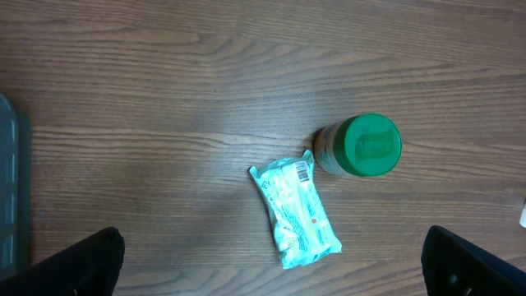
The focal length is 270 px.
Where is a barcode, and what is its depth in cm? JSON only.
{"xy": [300, 164], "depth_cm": 32.0}
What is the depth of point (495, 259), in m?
0.07
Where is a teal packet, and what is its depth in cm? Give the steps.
Position in the image: (306, 238)
Edge pixels: (279, 159), (312, 262)
Size in pixels = √((312 - 279)² + (262 - 159)²) = 108 px
Physical size ≈ 12.6 cm
Depth = focal length · physical size / size in pixels = 270 · 12.6 / 108 = 31.5 cm
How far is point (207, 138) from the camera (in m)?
0.32
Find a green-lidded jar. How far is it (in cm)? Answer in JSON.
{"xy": [357, 144], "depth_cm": 26.7}
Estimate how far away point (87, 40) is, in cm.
30.5
